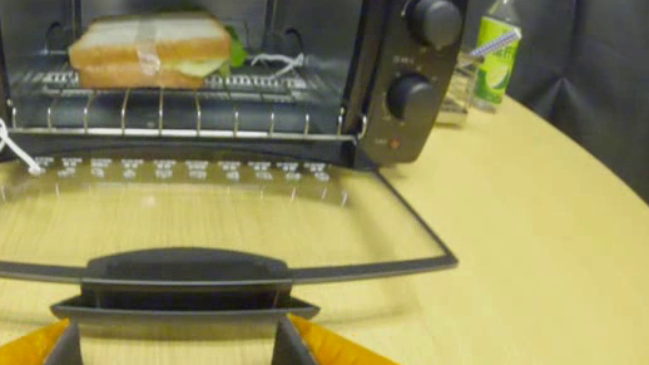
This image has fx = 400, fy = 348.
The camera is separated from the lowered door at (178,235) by 222mm.
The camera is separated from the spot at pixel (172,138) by 263mm.
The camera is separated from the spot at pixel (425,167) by 376mm.
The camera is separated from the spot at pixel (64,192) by 224mm.
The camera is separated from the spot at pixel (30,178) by 224mm.
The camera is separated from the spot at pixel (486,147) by 462mm.
